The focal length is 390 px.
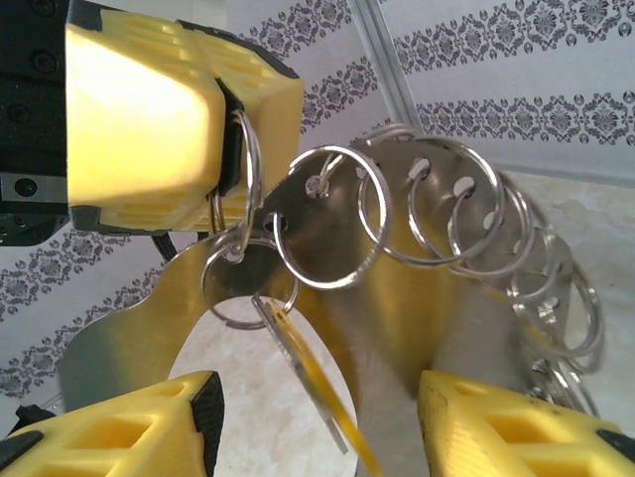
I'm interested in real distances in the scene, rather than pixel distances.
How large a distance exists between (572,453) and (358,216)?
0.201ft

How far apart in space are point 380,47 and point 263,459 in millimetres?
725

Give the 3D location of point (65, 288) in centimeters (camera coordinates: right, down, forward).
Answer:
(-43.3, 7.9, 66.5)

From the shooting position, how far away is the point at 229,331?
2.046 feet

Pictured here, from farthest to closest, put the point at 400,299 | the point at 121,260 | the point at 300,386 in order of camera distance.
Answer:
the point at 121,260 → the point at 300,386 → the point at 400,299

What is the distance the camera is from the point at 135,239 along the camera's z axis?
2.258 feet

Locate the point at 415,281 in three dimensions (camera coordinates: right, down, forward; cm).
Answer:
(2.5, 1.0, 10.0)

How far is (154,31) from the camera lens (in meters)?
0.092

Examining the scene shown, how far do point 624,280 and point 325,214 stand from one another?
0.411 meters

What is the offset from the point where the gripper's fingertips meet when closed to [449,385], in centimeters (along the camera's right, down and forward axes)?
(2.7, -0.6, -1.3)

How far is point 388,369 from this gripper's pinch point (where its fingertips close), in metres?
0.019

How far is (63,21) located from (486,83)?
64.2cm

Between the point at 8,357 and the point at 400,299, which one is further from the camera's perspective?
the point at 8,357

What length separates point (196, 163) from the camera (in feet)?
0.217

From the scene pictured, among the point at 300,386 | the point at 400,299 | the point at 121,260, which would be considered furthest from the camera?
the point at 121,260

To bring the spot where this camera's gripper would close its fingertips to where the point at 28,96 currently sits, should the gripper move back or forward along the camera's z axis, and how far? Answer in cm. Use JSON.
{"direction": "forward", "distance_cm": 2.1}

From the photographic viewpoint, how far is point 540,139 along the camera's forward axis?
1.945 ft

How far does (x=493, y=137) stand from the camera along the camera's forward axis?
0.670 meters

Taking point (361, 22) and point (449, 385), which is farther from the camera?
point (361, 22)

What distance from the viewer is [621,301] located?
360 millimetres

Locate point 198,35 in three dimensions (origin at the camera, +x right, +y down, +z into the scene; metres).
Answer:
(-0.032, -0.057, 0.106)

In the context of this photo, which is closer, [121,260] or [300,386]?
[300,386]

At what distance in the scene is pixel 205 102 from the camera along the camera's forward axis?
6.4 cm

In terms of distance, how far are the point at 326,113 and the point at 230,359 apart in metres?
0.494

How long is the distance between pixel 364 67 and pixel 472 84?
0.750ft

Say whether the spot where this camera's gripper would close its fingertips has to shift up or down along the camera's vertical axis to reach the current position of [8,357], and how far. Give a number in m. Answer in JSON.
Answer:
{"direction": "down", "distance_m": 0.160}

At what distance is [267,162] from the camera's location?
77 millimetres
